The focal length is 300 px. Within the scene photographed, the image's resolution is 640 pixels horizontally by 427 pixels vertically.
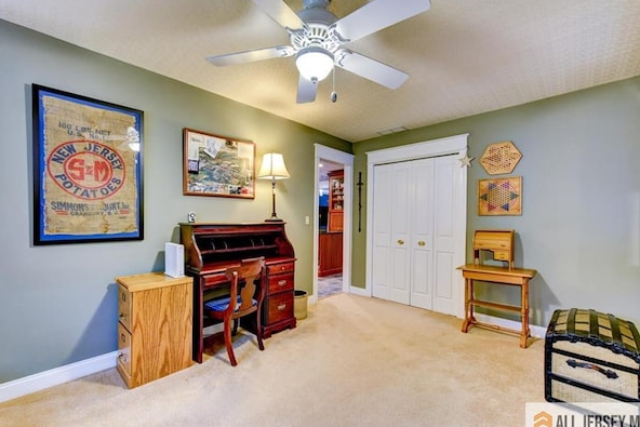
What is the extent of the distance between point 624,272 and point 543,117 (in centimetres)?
162

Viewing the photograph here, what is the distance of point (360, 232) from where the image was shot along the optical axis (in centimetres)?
480

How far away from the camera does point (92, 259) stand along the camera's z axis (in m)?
2.32

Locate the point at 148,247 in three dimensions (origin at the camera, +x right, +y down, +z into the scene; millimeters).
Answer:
(-1508, 297, 2633)

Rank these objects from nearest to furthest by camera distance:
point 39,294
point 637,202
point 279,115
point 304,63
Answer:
1. point 304,63
2. point 39,294
3. point 637,202
4. point 279,115

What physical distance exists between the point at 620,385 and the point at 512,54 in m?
2.49

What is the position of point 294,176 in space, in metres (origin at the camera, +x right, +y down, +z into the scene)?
(-0.34, -0.48, 3.96)

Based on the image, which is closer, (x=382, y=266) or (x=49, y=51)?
(x=49, y=51)

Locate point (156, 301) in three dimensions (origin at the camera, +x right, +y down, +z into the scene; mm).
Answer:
(-1220, 653, 2221)

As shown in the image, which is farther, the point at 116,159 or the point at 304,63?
the point at 116,159

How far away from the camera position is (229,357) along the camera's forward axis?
2.42 metres

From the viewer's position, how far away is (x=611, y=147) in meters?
2.75

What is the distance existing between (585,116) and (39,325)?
15.9ft

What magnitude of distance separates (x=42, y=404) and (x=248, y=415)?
52.7 inches

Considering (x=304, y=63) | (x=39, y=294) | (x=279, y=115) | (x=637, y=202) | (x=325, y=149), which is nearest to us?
(x=304, y=63)

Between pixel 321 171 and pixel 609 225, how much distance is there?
5403 mm

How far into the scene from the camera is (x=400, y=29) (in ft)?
6.39

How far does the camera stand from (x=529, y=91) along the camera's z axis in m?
2.92

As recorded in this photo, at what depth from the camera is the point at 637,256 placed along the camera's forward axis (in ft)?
8.57

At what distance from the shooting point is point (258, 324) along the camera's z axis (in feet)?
8.87

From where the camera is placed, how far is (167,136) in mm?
2766

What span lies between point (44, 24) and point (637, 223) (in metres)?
4.78
